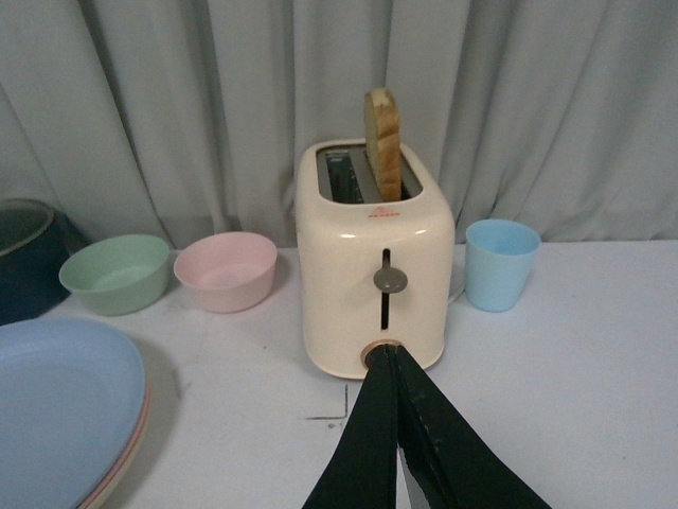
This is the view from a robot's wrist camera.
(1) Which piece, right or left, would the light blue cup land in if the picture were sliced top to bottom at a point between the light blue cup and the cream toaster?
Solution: Right
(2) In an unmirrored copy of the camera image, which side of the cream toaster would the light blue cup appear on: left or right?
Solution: Right
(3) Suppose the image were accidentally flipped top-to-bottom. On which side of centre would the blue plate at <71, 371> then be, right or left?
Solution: Left
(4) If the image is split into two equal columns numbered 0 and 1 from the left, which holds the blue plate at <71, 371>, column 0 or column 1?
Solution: Column 0
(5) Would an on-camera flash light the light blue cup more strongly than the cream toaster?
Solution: No
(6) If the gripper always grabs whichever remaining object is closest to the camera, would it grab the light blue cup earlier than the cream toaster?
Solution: No
